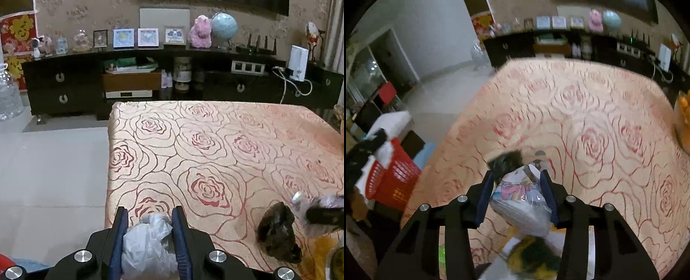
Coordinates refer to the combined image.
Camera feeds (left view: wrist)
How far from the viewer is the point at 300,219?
8.73 inches

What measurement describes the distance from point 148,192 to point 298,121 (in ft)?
1.713

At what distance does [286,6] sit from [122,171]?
1937 millimetres

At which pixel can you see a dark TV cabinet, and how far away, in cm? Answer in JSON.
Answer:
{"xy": [221, 88], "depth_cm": 138.1}

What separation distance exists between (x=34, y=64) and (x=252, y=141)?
1275 mm

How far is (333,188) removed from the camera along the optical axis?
0.359 m

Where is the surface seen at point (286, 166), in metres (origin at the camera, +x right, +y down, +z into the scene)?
(0.230, 0.048, 0.413)

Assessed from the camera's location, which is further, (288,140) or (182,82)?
(182,82)

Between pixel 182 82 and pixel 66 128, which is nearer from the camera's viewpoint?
pixel 66 128

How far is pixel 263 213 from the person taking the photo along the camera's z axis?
12.08 inches

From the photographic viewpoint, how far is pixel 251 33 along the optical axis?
1668 millimetres

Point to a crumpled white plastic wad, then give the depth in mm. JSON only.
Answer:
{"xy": [147, 252], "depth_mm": 91}

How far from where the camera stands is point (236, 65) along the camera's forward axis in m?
1.352

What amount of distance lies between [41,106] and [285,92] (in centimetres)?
163.7

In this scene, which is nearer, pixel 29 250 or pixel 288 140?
pixel 288 140

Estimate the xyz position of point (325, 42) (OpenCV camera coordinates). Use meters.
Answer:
(1.433, -0.918, 1.602)

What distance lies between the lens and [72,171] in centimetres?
97.5

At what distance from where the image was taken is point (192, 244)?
0.086 meters

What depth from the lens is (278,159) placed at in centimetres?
43.4
